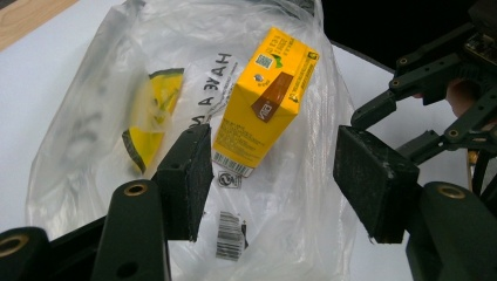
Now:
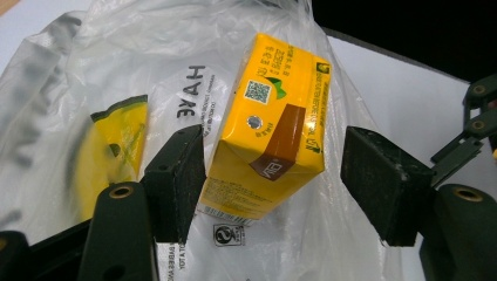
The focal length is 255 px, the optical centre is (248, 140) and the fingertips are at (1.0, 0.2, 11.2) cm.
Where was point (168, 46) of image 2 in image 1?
[205, 33]
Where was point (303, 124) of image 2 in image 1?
[289, 85]
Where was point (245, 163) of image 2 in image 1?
[248, 105]
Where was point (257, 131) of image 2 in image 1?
[259, 83]
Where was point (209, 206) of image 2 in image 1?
[218, 152]
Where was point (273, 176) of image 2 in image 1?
[266, 117]
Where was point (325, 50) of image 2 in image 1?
[328, 57]
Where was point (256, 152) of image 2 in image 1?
[256, 95]
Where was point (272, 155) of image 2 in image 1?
[266, 98]
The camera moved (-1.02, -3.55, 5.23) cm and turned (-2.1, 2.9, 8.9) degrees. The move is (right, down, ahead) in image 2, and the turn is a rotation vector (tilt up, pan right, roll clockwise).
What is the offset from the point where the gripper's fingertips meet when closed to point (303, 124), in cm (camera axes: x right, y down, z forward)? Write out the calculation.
Match in image 1: (289, 85)
Lens distortion: small
Without the rotation = (289, 85) rotated by (2.1, -2.9, -8.9) degrees = (266, 71)
Shift in y = 71 − 124 = -53 px
Pixels from centre = 71 − 140 = -69 px
Depth = (focal length × move down − pixels from centre × move ahead) / shift = (255 × (-3.55) − (-69) × 5.23) / (-53) = (-905.25 − (-360.87)) / (-53) = -544.38 / (-53) = 10.3 cm
Right of the camera = (x − centre x) × depth / focal length = (303 − 248) × 10.3 / 255 = 2.2 cm
Down from the camera = (y − centre y) × depth / focal length = (124 − 140) × 10.3 / 255 = -0.6 cm
Offset = (right, down, depth) − fingertips = (2.2, -0.6, 10.3) − (1.0, 0.2, 11.2) = (1.2, -0.8, -0.9) cm
Between the fingers? maybe
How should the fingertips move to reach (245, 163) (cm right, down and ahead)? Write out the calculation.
Match in image 1: (248, 105)
Lens distortion: small
Without the rotation = (248, 105) rotated by (2.1, -2.9, -8.9) degrees = (229, 97)
Shift in y = 97 − 163 = -66 px
Pixels from centre = 97 − 140 = -43 px
Depth = (focal length × move down − pixels from centre × move ahead) / shift = (255 × (-3.55) − (-43) × 5.23) / (-66) = (-905.25 − (-224.89)) / (-66) = -680.36 / (-66) = 10.3 cm
Right of the camera = (x − centre x) × depth / focal length = (245 − 248) × 10.3 / 255 = -0.1 cm
Down from the camera = (y − centre y) × depth / focal length = (163 − 140) × 10.3 / 255 = 0.9 cm
Offset = (right, down, depth) − fingertips = (-0.1, 0.9, 10.3) − (1.0, 0.2, 11.2) = (-1.1, 0.7, -0.9) cm
Between the fingers? yes
